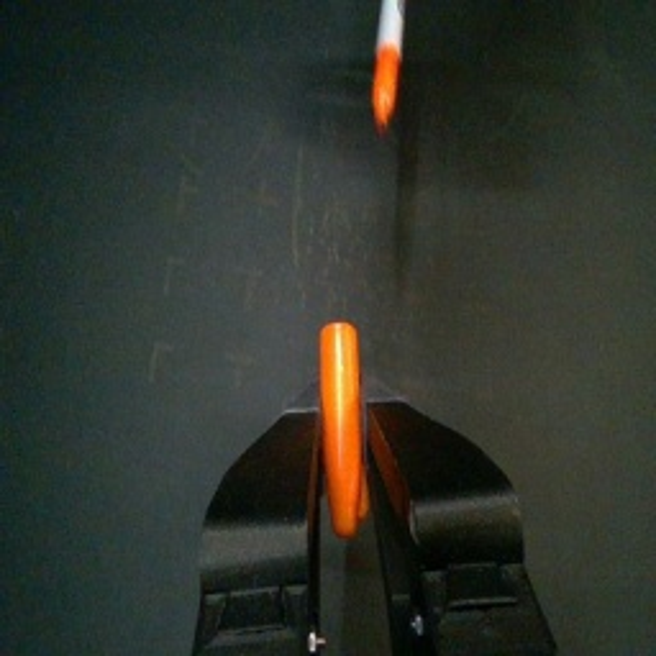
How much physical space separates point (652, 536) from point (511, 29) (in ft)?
0.803

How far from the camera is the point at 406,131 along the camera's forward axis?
251 millimetres

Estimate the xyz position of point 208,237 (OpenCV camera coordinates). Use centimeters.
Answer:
(-7.1, -4.3, 23.9)

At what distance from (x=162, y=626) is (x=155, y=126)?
0.219m

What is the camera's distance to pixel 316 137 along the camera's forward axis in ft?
0.826

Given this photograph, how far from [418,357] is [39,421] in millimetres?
209

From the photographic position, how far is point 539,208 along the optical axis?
0.243 metres

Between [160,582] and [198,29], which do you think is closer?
[160,582]

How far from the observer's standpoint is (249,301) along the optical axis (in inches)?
9.05

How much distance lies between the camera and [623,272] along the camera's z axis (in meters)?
0.236

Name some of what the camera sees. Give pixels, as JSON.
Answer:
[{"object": "cap", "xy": [342, 385]}]

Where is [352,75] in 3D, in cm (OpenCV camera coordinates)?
(1.6, -12.5, 25.9)

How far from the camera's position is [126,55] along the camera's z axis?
26.7 cm

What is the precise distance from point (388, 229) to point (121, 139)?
17.5 centimetres

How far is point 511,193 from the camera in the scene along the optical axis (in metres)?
0.245

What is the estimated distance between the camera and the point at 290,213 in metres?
0.242
